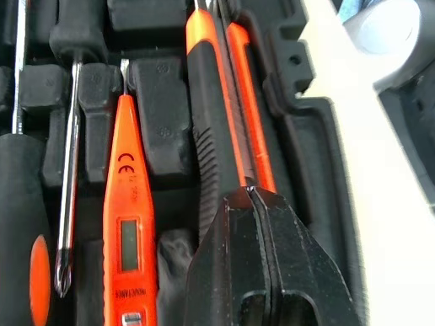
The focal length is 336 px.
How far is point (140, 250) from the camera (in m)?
0.111
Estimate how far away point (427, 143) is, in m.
0.309
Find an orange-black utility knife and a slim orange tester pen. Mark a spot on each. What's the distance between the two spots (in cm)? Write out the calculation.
Orange-black utility knife: at (223, 104), depth ≈ 12.4 cm
Slim orange tester pen: at (126, 256), depth ≈ 10.9 cm
Offset in the image plane ≈ 6.2 cm
Depth offset = 12.4 - 10.9 = 1.5 cm
Straight-line distance = √(offset in the image plane² + depth offset²) = √(6.2² + 1.5²) = 6.4 cm
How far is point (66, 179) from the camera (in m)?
0.120
